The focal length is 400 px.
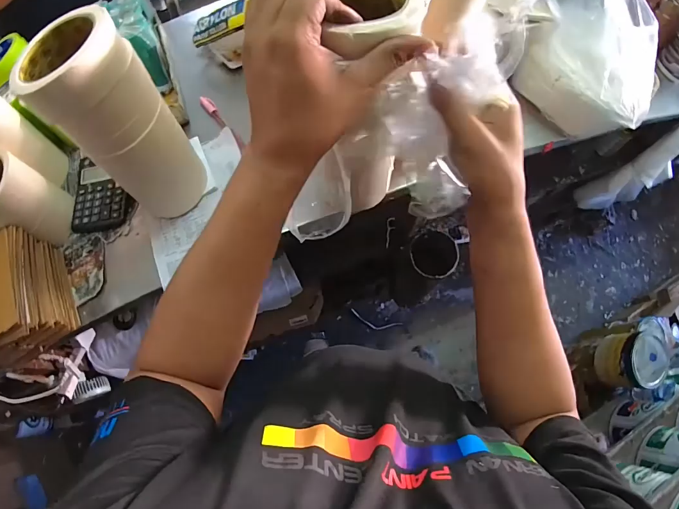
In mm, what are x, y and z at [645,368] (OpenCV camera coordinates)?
(837, 268, 795)

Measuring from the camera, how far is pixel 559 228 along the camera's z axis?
1525mm

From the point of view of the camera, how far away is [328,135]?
0.797 ft

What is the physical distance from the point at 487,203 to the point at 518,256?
0.167 feet

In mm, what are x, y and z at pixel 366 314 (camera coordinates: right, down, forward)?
(100, 220, 1433)

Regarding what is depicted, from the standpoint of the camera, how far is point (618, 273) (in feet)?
5.001

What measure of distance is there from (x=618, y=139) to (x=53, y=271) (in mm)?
1197

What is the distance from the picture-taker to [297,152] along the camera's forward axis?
0.815ft

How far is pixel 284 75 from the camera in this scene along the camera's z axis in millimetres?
210

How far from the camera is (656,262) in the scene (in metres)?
1.476

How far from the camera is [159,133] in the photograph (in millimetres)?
388

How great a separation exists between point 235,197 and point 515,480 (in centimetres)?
27.2

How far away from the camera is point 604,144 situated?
0.817 meters

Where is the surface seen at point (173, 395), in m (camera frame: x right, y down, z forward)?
(-0.128, 0.106, 0.269)

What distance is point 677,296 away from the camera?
1138mm
